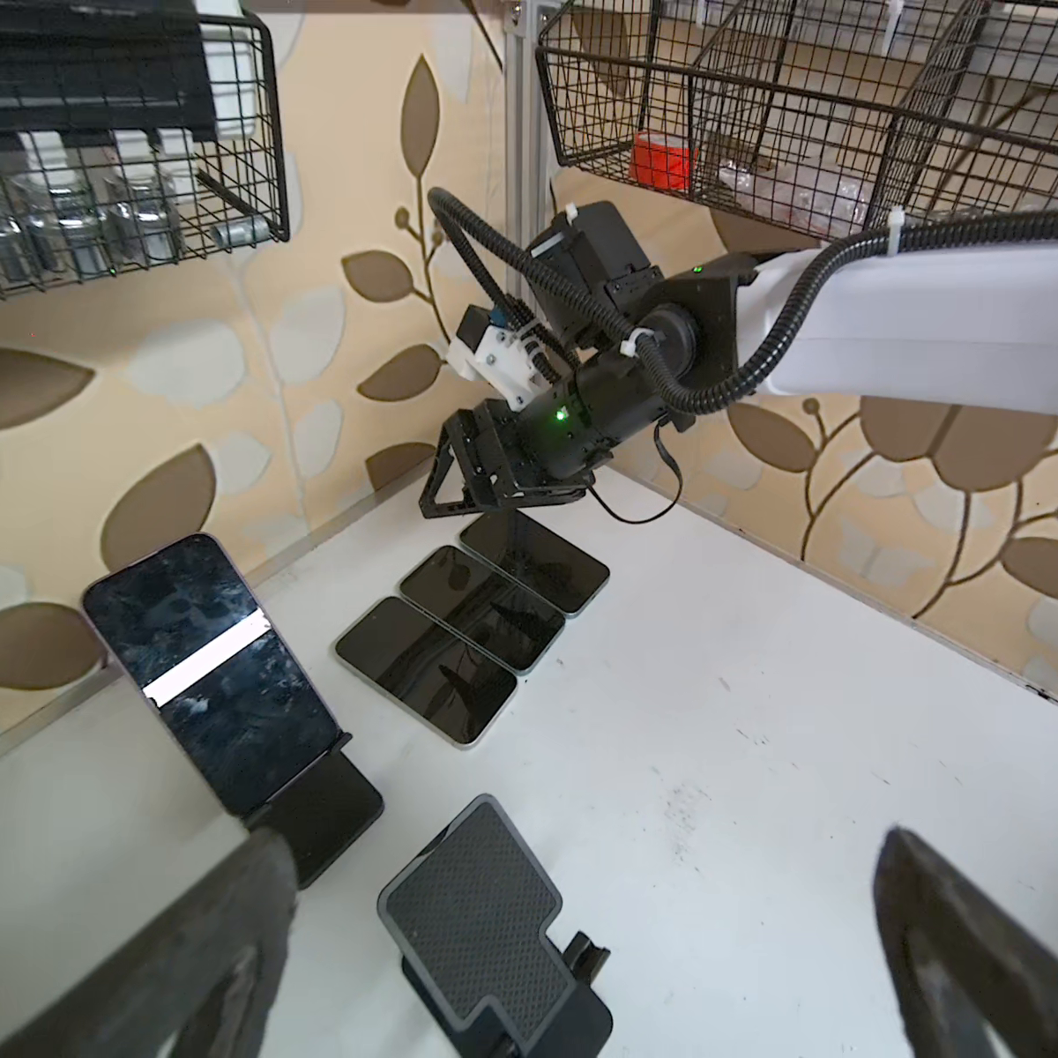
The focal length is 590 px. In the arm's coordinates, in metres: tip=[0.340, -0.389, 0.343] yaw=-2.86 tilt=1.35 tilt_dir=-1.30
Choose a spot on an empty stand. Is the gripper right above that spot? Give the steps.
Empty stand: at (475, 924)
Going straight down, the gripper lands: below the image
Error right in the image: about -0.033 m
Error up in the image: about 0.062 m
Image right, in the arm's axes = (cos(yaw), sin(yaw)) = (cos(-2.86), sin(-2.86)) = (-0.961, -0.278)
Image up, in the arm's axes = (-sin(yaw), cos(yaw)) = (0.278, -0.961)
Move = error right * image right + error up * image up = -0.033 * (-0.961, -0.278) + 0.062 * (0.278, -0.961) = (0.049, -0.050) m
New position = tip + move = (0.340, -0.389) + (0.049, -0.050) = (0.389, -0.439) m
Length of the move = sqrt(0.049^2 + (-0.050)^2) = 0.070 m
Lined up (within 0.02 m)? 0.070 >= 0.02, so no
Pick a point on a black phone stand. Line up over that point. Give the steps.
Black phone stand: at (330, 816)
Going straight down, the gripper lands: below the image
Error right in the image: about -0.147 m
Error up in the image: about 0.154 m
Image right, in the arm's axes = (cos(yaw), sin(yaw)) = (cos(-2.86), sin(-2.86)) = (-0.961, -0.278)
Image up, in the arm's axes = (-sin(yaw), cos(yaw)) = (0.278, -0.961)
Move = error right * image right + error up * image up = -0.147 * (-0.961, -0.278) + 0.154 * (0.278, -0.961) = (0.184, -0.107) m
New position = tip + move = (0.340, -0.389) + (0.184, -0.107) = (0.524, -0.496) m
Length of the move = sqrt(0.184^2 + (-0.107)^2) = 0.213 m
Lined up already (within 0.02 m)? 0.213 >= 0.02, so no
